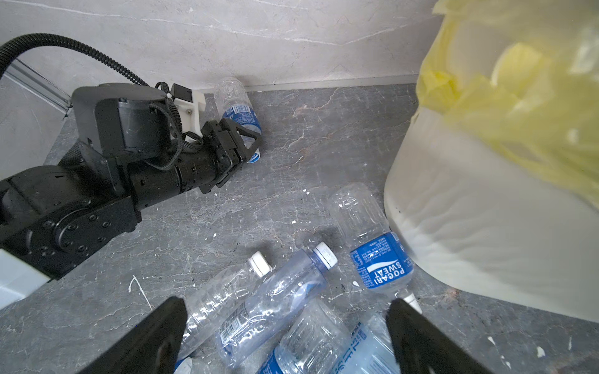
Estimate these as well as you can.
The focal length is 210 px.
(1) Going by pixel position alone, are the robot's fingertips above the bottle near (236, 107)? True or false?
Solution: False.
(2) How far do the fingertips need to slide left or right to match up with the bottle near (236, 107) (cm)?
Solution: 8.2 centimetres to the left.
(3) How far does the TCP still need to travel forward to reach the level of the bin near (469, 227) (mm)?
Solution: 56 millimetres.
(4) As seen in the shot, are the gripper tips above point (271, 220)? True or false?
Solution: False.
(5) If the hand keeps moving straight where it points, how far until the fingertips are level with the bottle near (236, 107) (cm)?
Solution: 32.5 centimetres.
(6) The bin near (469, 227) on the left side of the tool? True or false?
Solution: False.
